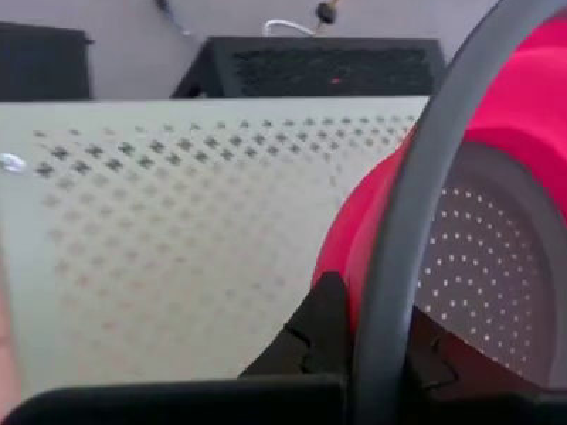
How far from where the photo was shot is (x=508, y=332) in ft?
0.571

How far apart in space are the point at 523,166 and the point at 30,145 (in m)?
0.222

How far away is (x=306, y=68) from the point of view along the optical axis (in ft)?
2.798

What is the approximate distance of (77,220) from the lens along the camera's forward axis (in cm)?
23.1

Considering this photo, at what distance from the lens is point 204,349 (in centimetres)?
24.8

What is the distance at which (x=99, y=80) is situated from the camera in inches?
50.20

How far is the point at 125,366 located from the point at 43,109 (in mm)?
133

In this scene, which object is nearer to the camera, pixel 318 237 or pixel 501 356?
pixel 501 356

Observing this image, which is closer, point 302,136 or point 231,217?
point 231,217

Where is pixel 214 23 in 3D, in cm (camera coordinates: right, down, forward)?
(-21.9, -60.6, 147.2)

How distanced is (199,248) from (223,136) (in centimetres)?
6.9

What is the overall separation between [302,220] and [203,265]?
0.071 metres

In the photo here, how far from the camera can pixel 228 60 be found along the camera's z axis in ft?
2.541

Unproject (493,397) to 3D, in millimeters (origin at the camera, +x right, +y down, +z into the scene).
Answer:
(19, 17, 41)

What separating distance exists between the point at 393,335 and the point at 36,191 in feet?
0.677

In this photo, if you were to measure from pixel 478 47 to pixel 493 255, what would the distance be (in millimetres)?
111

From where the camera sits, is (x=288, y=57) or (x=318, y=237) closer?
(x=318, y=237)

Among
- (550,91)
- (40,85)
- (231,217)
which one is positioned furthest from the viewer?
(40,85)

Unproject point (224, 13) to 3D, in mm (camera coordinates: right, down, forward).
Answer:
(-190, -649, 1497)

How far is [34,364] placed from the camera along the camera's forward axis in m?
0.213

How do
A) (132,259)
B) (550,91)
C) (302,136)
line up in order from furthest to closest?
1. (302,136)
2. (132,259)
3. (550,91)

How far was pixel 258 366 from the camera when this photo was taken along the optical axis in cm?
6.3

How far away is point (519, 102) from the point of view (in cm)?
15.2
